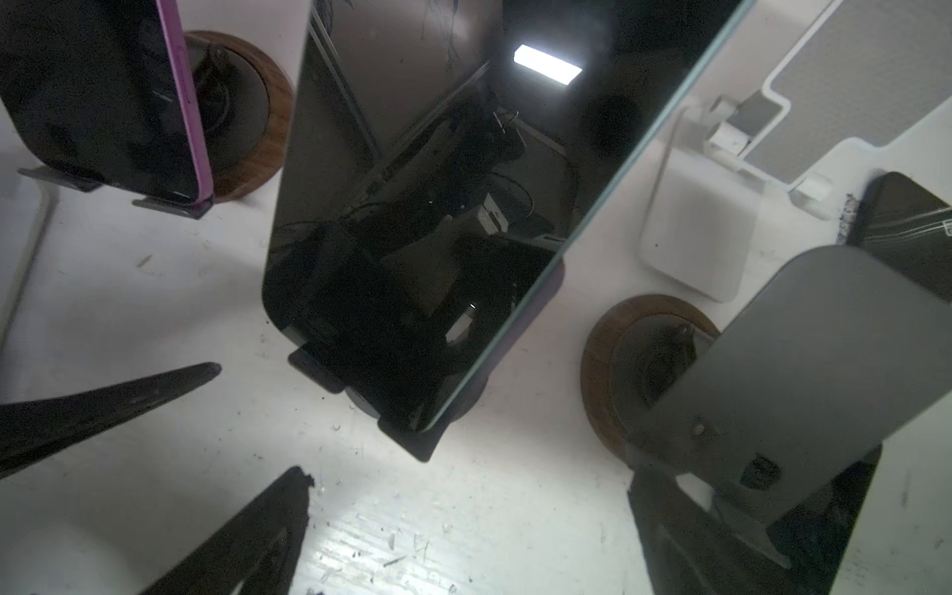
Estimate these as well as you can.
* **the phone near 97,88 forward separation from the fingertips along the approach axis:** 78 millimeters
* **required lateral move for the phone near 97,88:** left
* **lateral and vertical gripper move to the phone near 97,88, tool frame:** left by 140 millimeters, then up by 96 millimeters
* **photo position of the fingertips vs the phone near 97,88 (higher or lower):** lower
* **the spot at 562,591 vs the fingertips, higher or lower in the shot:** lower
